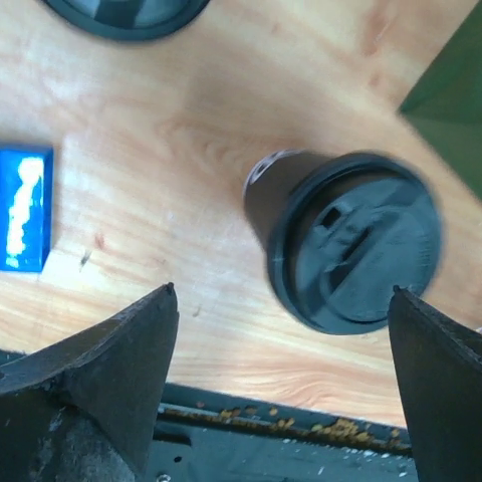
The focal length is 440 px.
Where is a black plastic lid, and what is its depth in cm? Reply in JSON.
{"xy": [357, 245], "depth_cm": 19.3}
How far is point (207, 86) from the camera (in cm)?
25.9
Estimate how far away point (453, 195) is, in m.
0.35
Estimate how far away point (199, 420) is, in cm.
35.4
